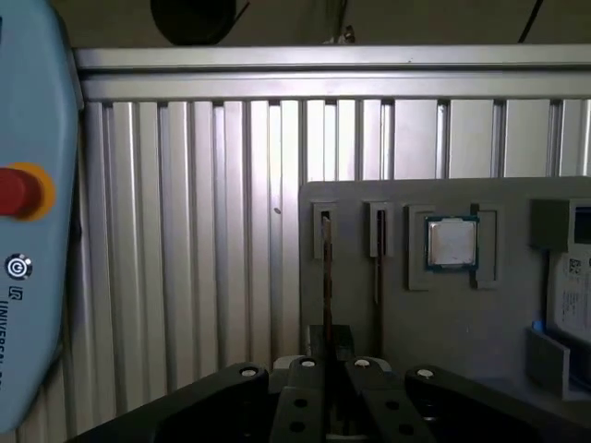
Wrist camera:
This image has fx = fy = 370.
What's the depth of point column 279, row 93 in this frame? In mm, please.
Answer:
It's about 255 millimeters away.
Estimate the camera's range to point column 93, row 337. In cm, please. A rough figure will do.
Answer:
It's 27 centimeters away.
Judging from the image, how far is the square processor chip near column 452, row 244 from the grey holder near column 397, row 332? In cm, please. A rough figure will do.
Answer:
That's roughly 7 centimeters.
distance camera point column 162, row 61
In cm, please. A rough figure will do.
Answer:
Maybe 25 centimeters.
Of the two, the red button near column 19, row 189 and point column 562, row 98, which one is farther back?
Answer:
Point column 562, row 98, it's more distant.
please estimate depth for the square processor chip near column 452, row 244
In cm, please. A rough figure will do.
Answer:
The square processor chip near column 452, row 244 sits about 24 centimeters away.
